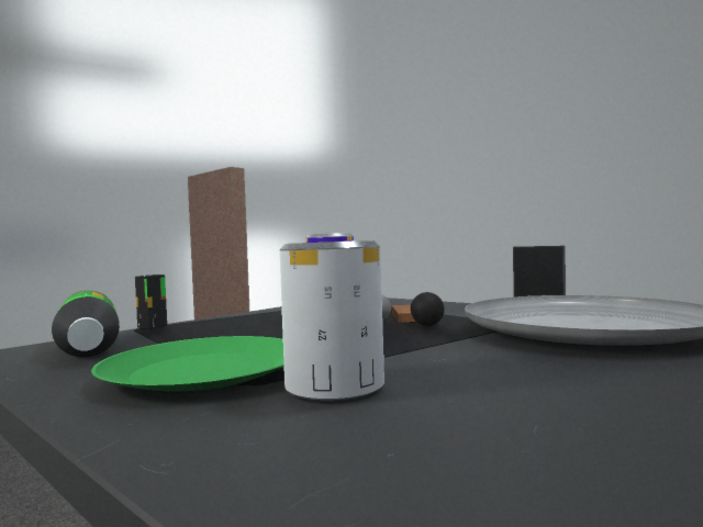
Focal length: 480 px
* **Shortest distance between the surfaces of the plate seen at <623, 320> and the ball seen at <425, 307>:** 2.7 cm
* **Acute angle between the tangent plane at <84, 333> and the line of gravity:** 0°
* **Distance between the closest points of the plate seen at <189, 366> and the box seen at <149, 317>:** 19.2 cm
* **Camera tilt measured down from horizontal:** 2°
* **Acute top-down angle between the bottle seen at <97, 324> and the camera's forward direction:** 28°
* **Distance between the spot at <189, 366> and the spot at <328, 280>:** 18.8 cm
